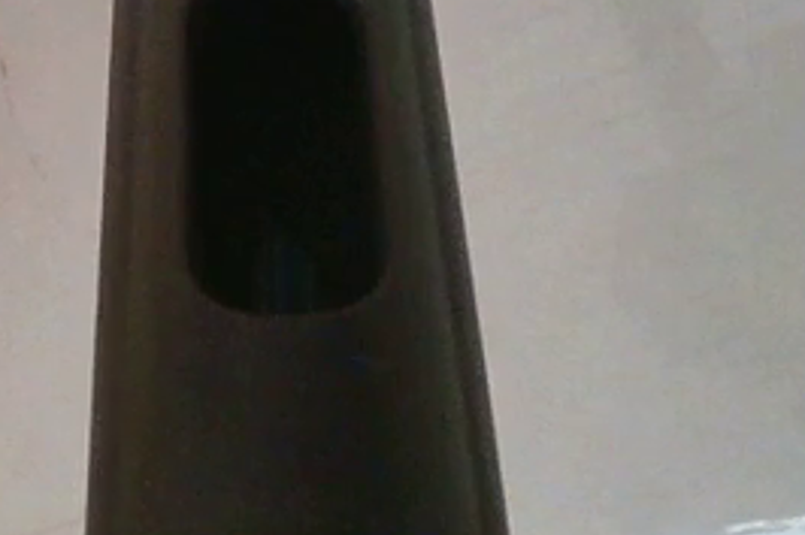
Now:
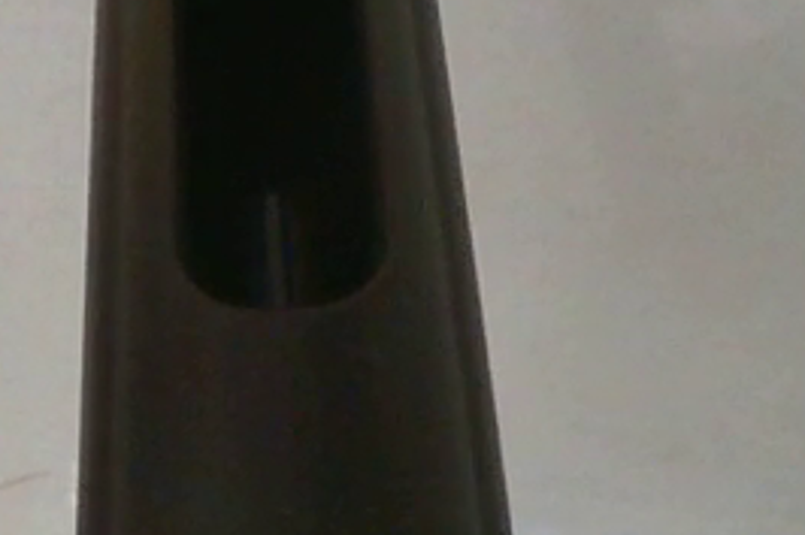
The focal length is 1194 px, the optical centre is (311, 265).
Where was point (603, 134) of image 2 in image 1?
hidden
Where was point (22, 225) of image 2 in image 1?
out of view
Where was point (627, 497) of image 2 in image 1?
hidden
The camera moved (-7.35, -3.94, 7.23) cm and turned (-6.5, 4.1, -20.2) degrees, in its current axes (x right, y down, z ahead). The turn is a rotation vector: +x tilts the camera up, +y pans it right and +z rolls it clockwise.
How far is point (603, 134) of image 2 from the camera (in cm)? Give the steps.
Match in image 1: hidden, so can't triangulate
Depth ≈ 17.7 cm
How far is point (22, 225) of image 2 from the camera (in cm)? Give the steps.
Match in image 1: out of view, so can't triangulate
Depth ≈ 21.7 cm
